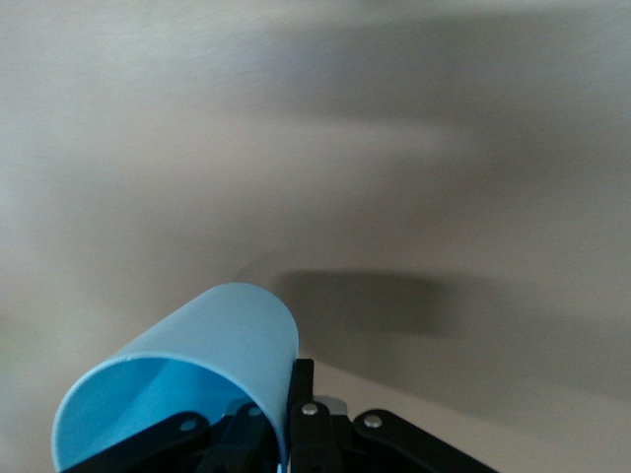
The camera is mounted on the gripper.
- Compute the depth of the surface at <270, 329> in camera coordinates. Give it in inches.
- 5.6 in
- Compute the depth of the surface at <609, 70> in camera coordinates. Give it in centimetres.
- 11.5 cm
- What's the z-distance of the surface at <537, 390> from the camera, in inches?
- 6.6 in
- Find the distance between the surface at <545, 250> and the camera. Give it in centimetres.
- 14.3 cm
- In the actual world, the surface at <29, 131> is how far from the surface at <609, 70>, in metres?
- 0.300 m
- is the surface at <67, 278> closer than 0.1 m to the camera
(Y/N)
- N
